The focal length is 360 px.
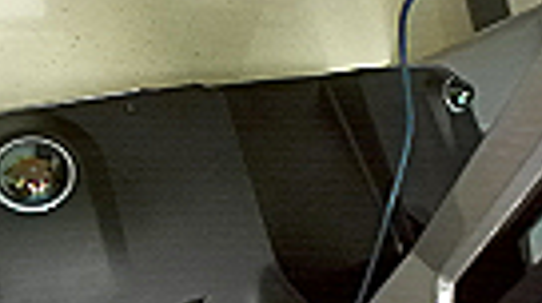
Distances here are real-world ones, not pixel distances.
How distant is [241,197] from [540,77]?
0.234 metres

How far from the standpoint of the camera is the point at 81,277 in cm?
26.8

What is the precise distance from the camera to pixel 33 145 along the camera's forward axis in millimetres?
259

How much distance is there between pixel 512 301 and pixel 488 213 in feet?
0.206

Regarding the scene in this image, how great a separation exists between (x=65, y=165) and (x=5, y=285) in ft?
0.300

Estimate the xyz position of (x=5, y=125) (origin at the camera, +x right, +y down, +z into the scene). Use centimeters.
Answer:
(-19.6, -1.9, 26.2)

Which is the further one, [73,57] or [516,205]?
[73,57]

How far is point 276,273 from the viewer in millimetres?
329

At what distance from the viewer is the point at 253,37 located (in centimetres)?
73.7

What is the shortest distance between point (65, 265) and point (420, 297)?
25.4cm

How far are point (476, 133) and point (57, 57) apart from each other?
648mm

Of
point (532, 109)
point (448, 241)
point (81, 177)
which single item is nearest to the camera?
point (532, 109)

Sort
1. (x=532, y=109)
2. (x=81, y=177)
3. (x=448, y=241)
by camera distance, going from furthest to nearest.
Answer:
(x=81, y=177) > (x=448, y=241) > (x=532, y=109)

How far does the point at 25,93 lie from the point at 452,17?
113.7 cm

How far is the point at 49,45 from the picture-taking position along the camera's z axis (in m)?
0.544

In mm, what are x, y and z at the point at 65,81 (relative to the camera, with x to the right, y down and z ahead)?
(-314, -107, 546)

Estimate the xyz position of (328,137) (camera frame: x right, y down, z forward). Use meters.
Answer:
(0.074, -0.018, 0.466)

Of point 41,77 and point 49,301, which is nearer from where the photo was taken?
point 49,301

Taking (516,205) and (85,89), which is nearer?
(516,205)

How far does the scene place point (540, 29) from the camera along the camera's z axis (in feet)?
2.107

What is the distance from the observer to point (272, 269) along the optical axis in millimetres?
329

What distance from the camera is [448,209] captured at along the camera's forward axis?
0.229m

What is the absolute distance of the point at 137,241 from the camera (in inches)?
11.40
